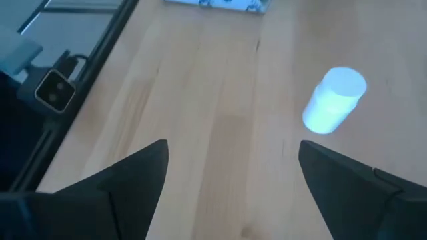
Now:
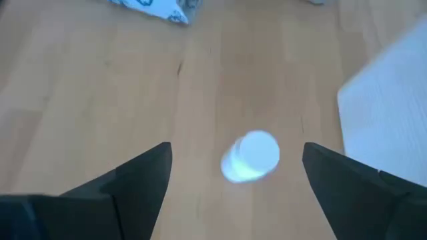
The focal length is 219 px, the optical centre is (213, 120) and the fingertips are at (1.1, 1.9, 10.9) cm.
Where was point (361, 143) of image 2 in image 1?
out of view
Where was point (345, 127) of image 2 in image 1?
out of view
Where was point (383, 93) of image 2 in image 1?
out of view
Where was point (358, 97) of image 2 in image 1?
out of view
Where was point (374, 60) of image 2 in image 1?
out of view
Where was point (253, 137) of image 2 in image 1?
[336, 71]
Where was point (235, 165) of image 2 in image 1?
[320, 101]
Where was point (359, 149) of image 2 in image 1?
out of view
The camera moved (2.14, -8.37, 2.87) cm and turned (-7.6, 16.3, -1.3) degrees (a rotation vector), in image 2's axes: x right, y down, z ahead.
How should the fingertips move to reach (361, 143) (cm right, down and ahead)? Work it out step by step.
Match in image 1: out of view, so can't triangulate
Estimated depth ≈ 25.0 cm
Right of the camera ≈ 17.2 cm
Down from the camera ≈ 2.7 cm
Offset = (right, down, depth) - fingertips = (17.2, 2.7, 25.0) - (1.1, 1.9, 10.9) = (16.1, 0.8, 14.1) cm
Between the fingers? no
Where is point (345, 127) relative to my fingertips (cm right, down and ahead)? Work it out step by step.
Match in image 1: out of view, so can't triangulate
Estimated depth ≈ 27.8 cm
Right of the camera ≈ 17.0 cm
Down from the camera ≈ 0.8 cm
Offset = (right, down, depth) - fingertips = (17.0, 0.8, 27.8) - (1.1, 1.9, 10.9) = (15.9, -1.1, 16.9) cm
Between the fingers? no
